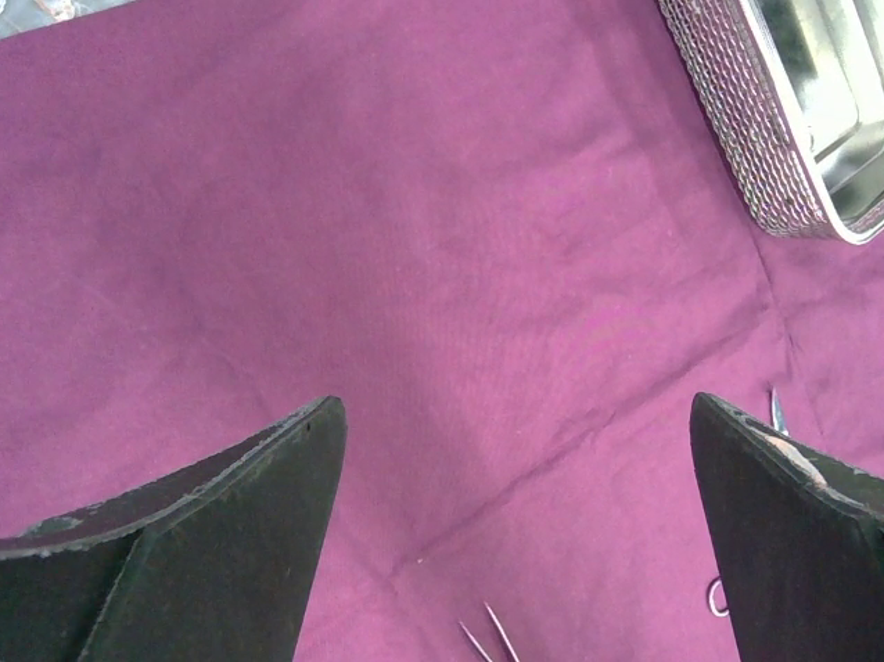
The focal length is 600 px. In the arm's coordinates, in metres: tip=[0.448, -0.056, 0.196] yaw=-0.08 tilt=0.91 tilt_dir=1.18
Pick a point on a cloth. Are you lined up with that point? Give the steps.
Cloth: pixel (290, 198)
Going straight down, the gripper lands at: (391, 356)
Error right in the picture ≈ -0.049 m
Error up in the picture ≈ 0.079 m
Picture right, in the arm's axes = (cos(yaw), sin(yaw)) = (cos(-0.08), sin(-0.08)) = (0.997, -0.080)
Picture up, in the arm's axes = (-sin(yaw), cos(yaw)) = (0.080, 0.997)
Move = error right × picture right + error up × picture up = -0.049 × (0.997, -0.080) + 0.079 × (0.080, 0.997) = (-0.043, 0.083) m
Target = tip + move = (0.448, -0.056) + (-0.043, 0.083) = (0.405, 0.027) m
Length of the move = √((-0.043)² + 0.083²) = 0.093 m
Lined up (within 0.02 m)? 0.093 ≥ 0.02, so no
